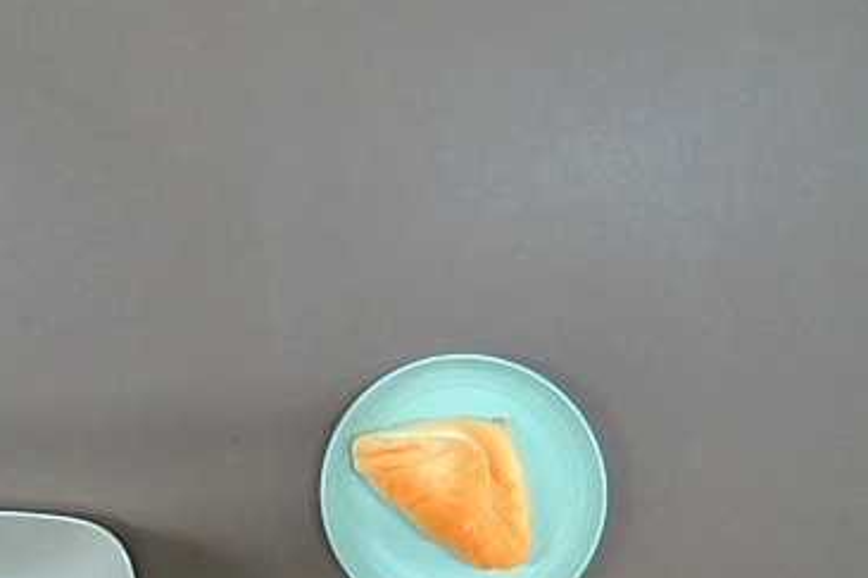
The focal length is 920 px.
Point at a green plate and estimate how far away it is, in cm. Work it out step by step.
Pixel: (410, 576)
Edges: (322, 493), (605, 493)
Size in the image = 605 - 322 = 283 px
True size ~ 19.9 cm
Depth = focal length * true size / size in the image = 920 * 19.9 / 283 = 64.7 cm
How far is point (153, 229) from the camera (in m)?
0.654
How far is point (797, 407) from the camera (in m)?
0.642
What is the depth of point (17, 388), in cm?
67.4
